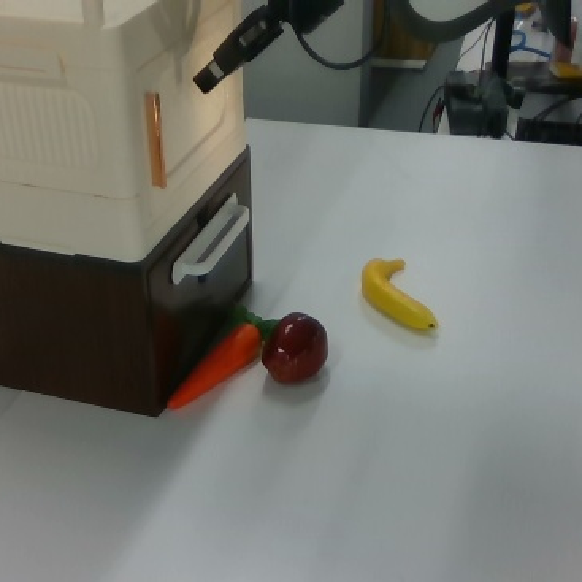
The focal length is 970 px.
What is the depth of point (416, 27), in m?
0.86
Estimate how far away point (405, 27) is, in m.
0.87
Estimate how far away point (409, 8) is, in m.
0.84
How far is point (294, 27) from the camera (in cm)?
97.8
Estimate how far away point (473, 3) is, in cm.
82.6
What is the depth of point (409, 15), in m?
0.85
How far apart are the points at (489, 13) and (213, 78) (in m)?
0.32
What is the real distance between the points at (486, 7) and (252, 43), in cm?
26.1
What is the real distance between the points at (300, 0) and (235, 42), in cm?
7.5
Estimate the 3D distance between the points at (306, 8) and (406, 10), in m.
0.15
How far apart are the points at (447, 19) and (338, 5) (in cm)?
18.0
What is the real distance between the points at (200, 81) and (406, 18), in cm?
27.5
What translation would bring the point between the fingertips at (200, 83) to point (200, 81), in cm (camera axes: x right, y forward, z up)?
0.1, -1.5, -0.3
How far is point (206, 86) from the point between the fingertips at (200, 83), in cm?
1.9
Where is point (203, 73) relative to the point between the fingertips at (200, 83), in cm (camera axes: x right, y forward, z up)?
0.4, -2.1, 0.4
